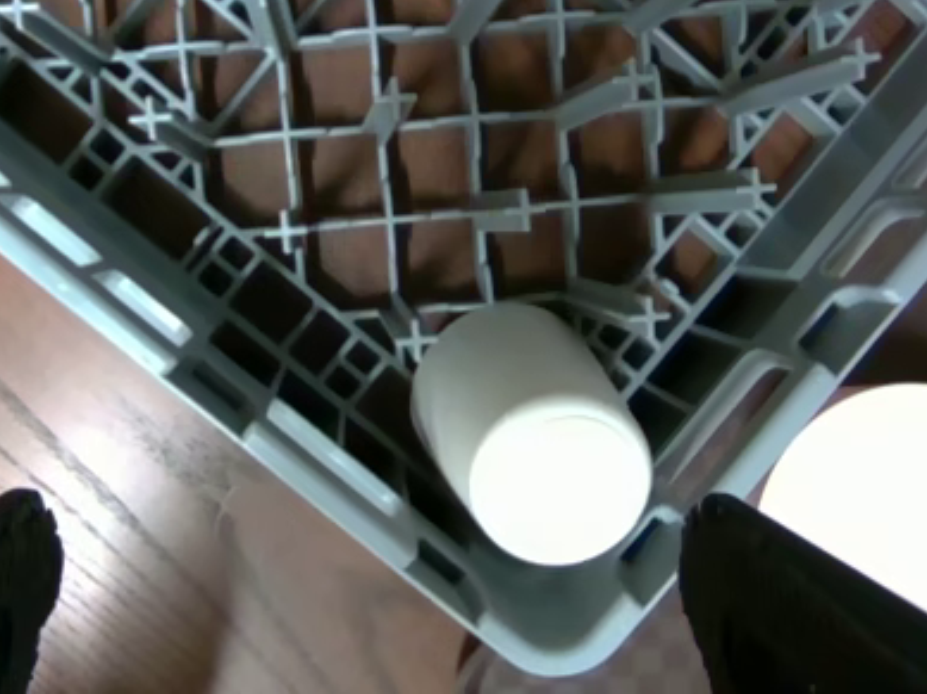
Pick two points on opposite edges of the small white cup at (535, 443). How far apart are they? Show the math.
Real size: about 10.2 cm
Opposite edges: (452, 322), (609, 550)
Size in pixels = sqrt((609 - 452)^2 + (550 - 322)^2) = 277 px
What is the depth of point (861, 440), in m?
0.325
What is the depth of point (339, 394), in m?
0.321
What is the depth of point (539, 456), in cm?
23.3
